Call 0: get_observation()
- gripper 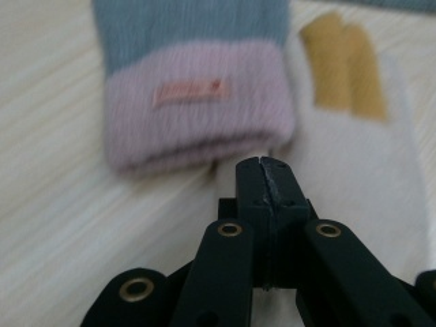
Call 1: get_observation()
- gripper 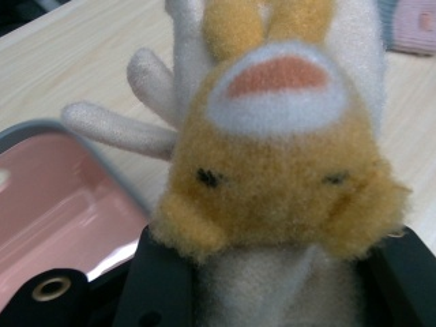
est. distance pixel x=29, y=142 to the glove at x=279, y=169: 20.1 centimeters.
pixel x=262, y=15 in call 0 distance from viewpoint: 16.9 centimeters.
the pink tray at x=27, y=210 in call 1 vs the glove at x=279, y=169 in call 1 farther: The pink tray.
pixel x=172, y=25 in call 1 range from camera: 36.7 centimeters.
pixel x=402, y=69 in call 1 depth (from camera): 32.2 centimeters.
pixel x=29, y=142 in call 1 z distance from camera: 20.3 centimeters.
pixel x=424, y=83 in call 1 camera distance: 31.0 centimeters.
